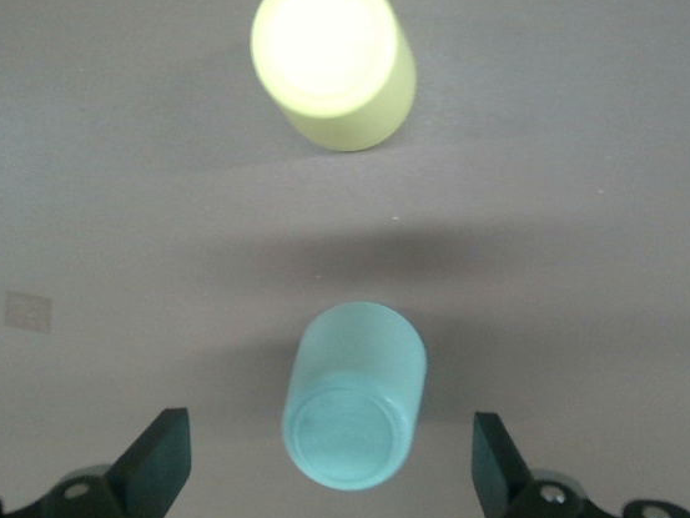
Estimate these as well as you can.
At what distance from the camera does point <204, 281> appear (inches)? 11.4 inches
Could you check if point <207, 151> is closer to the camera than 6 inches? no
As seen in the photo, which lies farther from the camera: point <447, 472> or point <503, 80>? point <447, 472>
